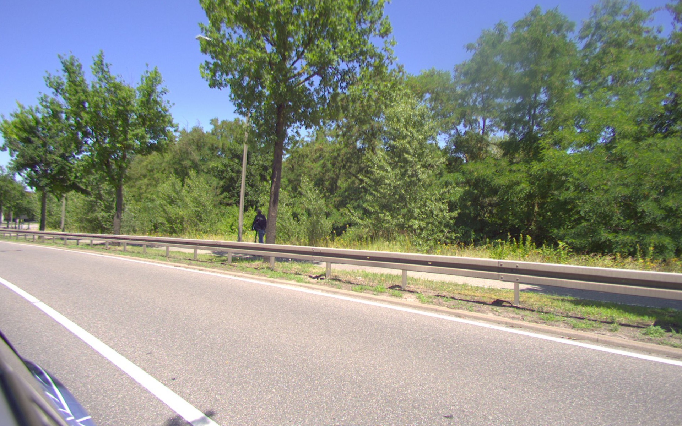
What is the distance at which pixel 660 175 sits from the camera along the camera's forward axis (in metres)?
11.4

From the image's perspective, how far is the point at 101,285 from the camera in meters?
7.90

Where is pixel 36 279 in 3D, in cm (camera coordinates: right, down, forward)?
(-744, 165, 882)

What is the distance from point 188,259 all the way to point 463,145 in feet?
53.6

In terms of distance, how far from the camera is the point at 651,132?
46.3 feet

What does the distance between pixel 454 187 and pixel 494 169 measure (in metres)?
3.03

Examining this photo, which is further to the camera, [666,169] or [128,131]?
[128,131]

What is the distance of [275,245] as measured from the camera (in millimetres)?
10688

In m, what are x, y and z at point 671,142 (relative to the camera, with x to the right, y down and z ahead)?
(11.72, -2.34, 12.36)

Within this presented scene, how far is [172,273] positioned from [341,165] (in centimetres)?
1487

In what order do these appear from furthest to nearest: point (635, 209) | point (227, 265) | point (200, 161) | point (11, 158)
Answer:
point (200, 161) > point (11, 158) > point (635, 209) > point (227, 265)

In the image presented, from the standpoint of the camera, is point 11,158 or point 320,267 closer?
point 320,267

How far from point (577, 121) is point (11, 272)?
20492 mm

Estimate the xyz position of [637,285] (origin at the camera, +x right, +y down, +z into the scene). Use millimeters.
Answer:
(3644, 862, 4281)

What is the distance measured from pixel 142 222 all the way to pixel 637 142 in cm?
3528

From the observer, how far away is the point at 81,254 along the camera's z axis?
15.8 meters

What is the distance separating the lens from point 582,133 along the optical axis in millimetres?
13360

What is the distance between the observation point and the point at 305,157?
2727 centimetres

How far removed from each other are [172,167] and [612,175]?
3654 centimetres

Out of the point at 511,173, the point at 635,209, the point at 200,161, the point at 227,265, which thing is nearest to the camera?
the point at 227,265

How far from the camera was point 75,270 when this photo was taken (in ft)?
34.0

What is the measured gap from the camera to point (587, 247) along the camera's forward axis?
13846 mm

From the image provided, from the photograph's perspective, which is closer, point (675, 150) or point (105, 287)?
point (105, 287)
